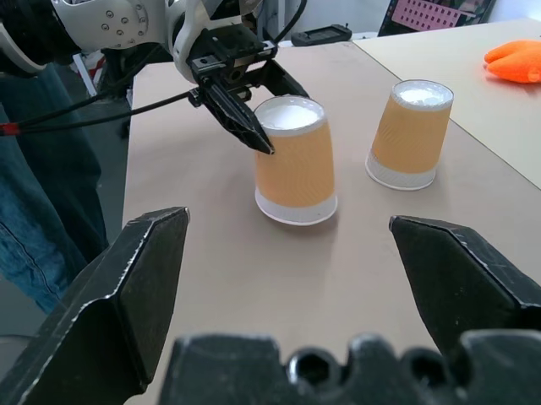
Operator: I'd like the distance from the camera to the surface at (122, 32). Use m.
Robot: 0.283m
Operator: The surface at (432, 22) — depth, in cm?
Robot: 93.3cm
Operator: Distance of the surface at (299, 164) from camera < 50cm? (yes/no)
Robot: yes
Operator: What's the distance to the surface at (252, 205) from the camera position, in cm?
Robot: 31.6cm
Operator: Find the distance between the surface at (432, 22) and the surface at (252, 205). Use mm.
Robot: 929mm
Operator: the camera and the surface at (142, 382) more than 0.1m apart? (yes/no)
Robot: no
